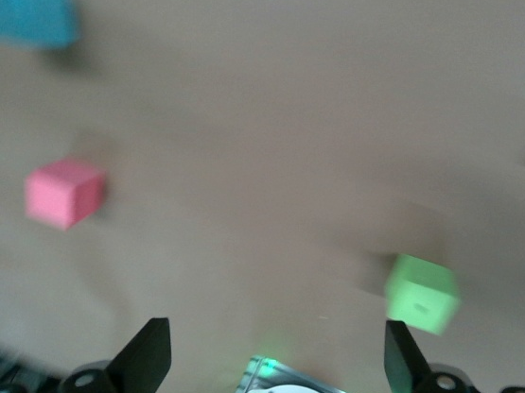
Input: Is the small sky-blue matte cube located at (x=44, y=19) right of the gripper or left of it? Reply in plain English.
Output: It's left for the small sky-blue matte cube located at (x=44, y=19).
Input: How far in front of the tool tip does the block located at (x=421, y=290) sit along the approach axis, ignoring sideways offset in inches? Reply in plain English.
Output: It's 9.9in.
Input: If the hand keeps moving straight where it points, how far until the fingertips are level with the pink cube located at (x=63, y=189) in inches? Reply in plain English.
Output: That'd be 11.5in.
Input: In the direction the gripper is pointing, how far off is the small sky-blue matte cube located at (x=44, y=19) in inches? Reply in plain English.
Output: Still 10.1in.
